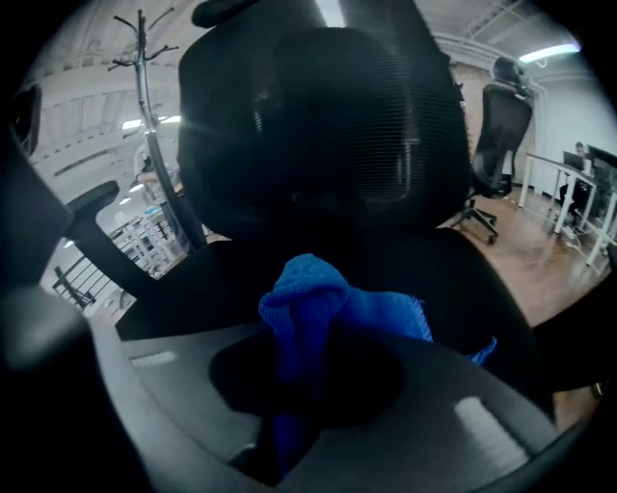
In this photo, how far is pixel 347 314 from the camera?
0.090m

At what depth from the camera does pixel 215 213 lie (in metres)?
0.257

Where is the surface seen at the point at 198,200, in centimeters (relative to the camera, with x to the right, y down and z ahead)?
(-22.5, -9.0, 24.3)

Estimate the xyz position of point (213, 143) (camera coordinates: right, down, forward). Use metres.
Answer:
(-0.146, -0.154, 0.170)

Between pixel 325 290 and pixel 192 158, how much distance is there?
29.4 centimetres

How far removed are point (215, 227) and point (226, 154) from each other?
0.167 metres

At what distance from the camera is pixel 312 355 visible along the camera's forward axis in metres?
0.079

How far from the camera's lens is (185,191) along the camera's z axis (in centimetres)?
23.1

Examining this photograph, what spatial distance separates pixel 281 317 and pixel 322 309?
0.025m

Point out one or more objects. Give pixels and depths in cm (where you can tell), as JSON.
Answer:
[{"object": "mesh backrest", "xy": [319, 124]}, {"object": "seat", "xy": [472, 290]}, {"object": "cloth", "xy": [319, 308], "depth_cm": 8.4}]

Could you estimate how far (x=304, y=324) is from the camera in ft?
0.270

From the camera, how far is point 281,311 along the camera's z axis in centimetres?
8.1

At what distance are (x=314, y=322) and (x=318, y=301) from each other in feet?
0.042

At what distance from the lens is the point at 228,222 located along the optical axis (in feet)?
0.875

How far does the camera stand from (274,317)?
7.9cm
